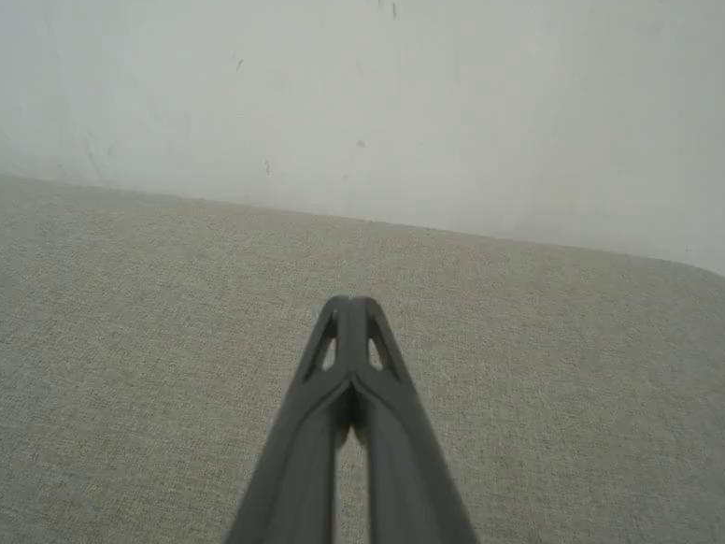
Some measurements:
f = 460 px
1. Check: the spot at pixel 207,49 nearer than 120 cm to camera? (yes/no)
yes
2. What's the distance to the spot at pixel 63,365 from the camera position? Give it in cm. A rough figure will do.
28 cm
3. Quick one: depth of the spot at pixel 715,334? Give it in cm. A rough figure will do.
39 cm
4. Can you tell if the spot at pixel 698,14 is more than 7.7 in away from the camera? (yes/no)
yes
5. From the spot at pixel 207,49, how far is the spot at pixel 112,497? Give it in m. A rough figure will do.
0.49 m
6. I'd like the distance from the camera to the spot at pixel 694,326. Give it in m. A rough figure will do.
0.40 m
